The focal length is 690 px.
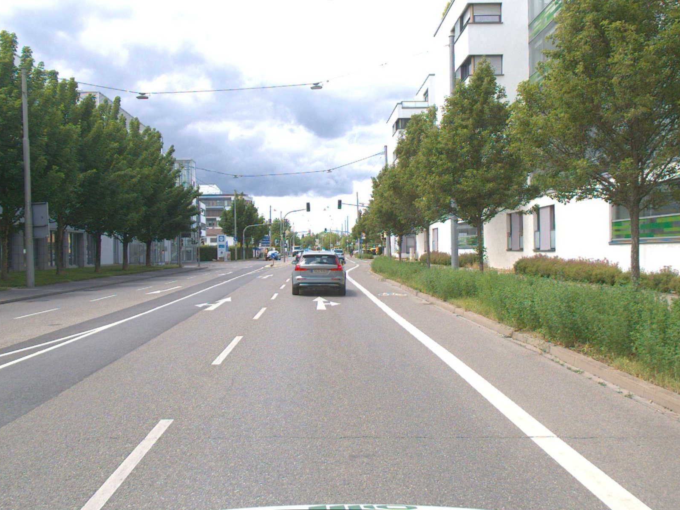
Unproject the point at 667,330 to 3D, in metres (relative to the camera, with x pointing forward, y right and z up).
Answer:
(7.96, 3.76, -0.83)

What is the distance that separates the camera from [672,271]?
862 inches

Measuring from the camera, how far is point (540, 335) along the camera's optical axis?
1089 centimetres

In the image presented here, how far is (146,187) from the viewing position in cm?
5135

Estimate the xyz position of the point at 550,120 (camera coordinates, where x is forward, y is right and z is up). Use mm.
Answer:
(11234, 3432, 2090)

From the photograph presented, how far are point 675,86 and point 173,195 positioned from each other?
5496 cm

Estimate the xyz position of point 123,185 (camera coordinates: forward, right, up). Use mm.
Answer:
(43279, -13745, 4167)

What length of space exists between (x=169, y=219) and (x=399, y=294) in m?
42.8

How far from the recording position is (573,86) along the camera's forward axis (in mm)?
11178

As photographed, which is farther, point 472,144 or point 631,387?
point 472,144

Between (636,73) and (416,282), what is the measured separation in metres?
14.0

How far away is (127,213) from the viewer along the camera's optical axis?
50.6 metres

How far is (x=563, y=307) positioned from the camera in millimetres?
10301

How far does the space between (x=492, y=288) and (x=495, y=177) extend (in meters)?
9.12

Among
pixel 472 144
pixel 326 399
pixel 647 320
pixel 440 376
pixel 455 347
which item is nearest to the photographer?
pixel 326 399

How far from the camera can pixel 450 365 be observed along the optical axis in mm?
9020

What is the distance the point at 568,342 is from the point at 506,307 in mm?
2103

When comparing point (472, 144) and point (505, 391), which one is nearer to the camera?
point (505, 391)

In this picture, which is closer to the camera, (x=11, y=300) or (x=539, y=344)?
(x=539, y=344)

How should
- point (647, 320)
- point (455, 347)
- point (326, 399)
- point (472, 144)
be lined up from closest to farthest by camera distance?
point (326, 399), point (647, 320), point (455, 347), point (472, 144)

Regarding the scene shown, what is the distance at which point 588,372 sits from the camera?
8569 mm

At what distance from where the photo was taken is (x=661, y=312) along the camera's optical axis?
889cm

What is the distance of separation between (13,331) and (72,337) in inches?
103
